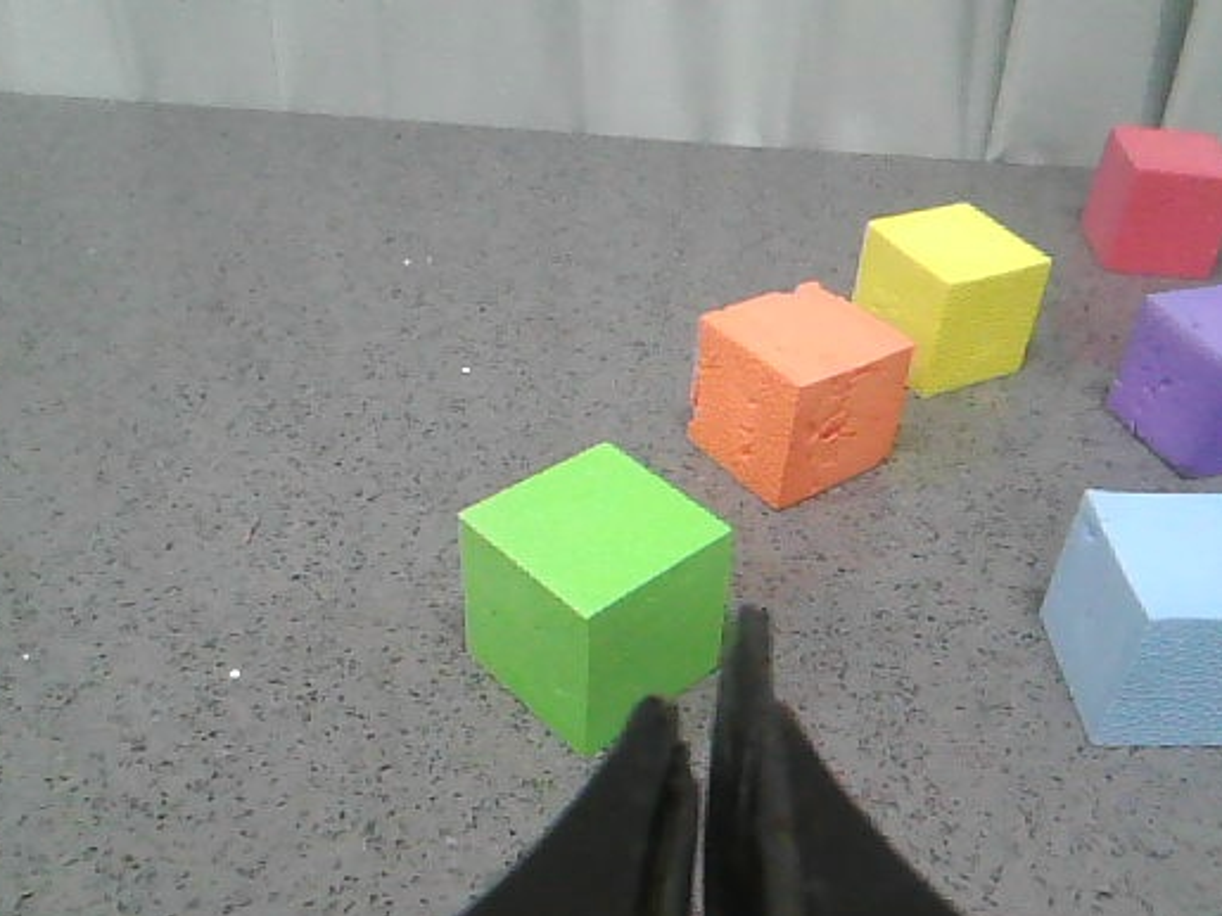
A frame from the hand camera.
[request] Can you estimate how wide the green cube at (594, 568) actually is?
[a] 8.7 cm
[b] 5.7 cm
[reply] a
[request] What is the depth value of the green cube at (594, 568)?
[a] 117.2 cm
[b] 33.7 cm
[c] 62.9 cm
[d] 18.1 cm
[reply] b
